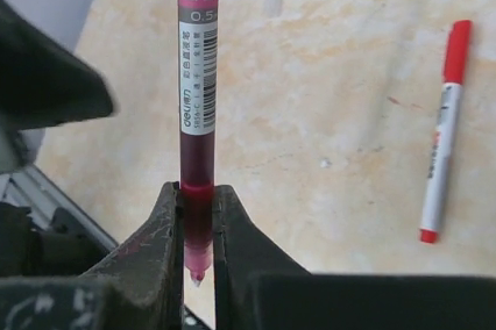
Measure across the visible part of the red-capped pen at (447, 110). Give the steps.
Real span: about 14.0 cm
Opposite edges: (427, 242), (462, 20)
Span in pixels = sqrt((462 - 427)^2 + (242 - 20)^2) = 225 px
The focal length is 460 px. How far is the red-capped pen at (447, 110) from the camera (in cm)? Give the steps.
Distance = focal length * real span / span in pixels = 460 * 14.0 / 225 = 28.6 cm
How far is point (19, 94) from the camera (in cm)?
16.2
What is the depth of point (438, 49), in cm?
30.3
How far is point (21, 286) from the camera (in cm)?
3.4
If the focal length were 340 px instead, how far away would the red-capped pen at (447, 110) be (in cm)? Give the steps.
Distance = focal length * real span / span in pixels = 340 * 14.0 / 225 = 21.2 cm
